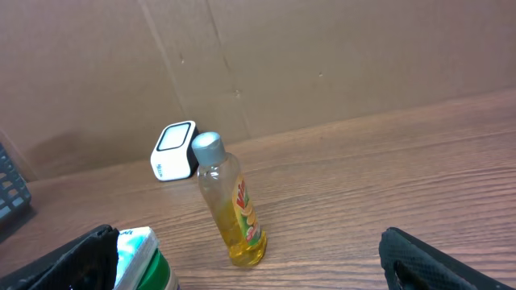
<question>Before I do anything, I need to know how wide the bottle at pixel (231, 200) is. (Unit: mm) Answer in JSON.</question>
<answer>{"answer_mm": 46}</answer>
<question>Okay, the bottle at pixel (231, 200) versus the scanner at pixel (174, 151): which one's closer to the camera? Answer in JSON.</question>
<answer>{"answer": "bottle"}</answer>
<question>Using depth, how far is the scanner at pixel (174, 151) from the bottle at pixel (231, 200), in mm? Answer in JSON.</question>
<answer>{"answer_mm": 311}</answer>
